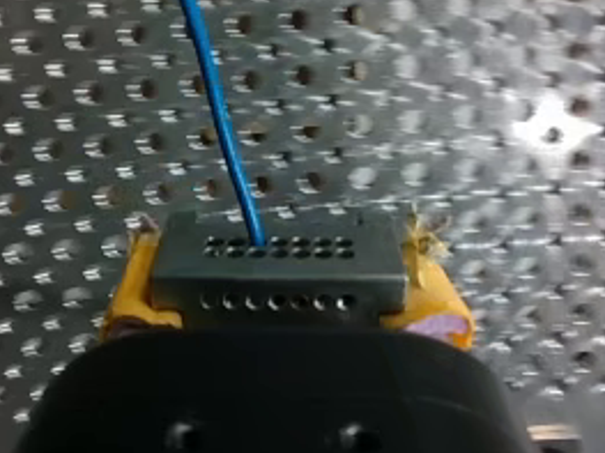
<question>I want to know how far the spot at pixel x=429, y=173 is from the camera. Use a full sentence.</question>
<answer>Measured from the camera, the spot at pixel x=429, y=173 is 28.0 centimeters away.</answer>
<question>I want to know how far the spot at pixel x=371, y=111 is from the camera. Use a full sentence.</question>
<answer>Measured from the camera, the spot at pixel x=371, y=111 is 27.0 centimeters away.</answer>
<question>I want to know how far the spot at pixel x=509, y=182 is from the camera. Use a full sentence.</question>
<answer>Measured from the camera, the spot at pixel x=509, y=182 is 28.0 centimeters away.</answer>
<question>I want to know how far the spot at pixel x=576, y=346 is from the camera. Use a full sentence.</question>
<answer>Measured from the camera, the spot at pixel x=576, y=346 is 29.3 centimeters away.</answer>
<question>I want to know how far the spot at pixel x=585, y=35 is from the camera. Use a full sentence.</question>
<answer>Measured from the camera, the spot at pixel x=585, y=35 is 26.6 centimeters away.</answer>
